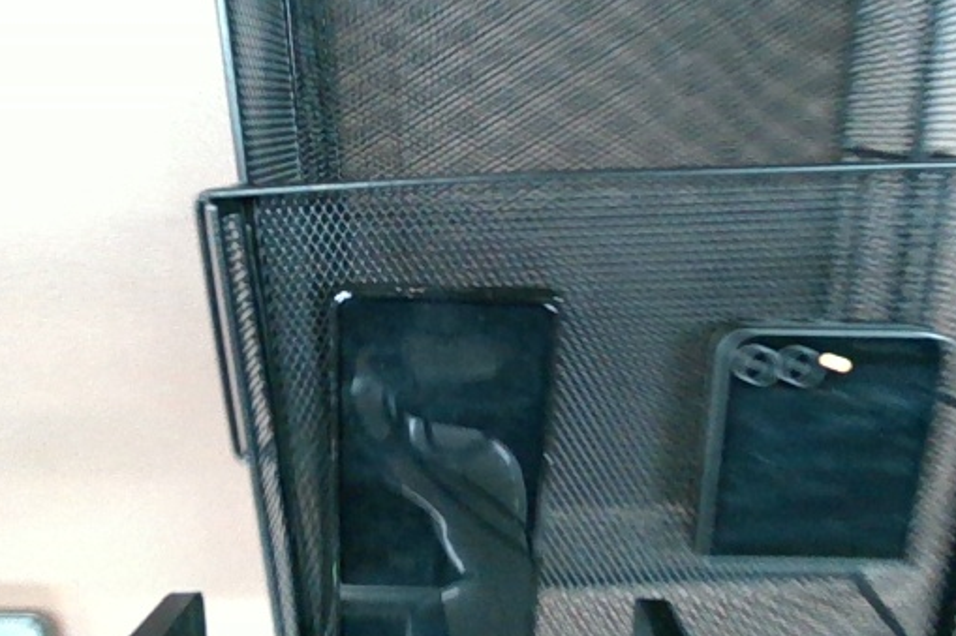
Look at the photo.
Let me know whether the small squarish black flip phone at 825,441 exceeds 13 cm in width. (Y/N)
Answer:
N
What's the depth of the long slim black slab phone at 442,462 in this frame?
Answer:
23.6 cm
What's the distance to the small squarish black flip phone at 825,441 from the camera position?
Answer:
22.9 cm
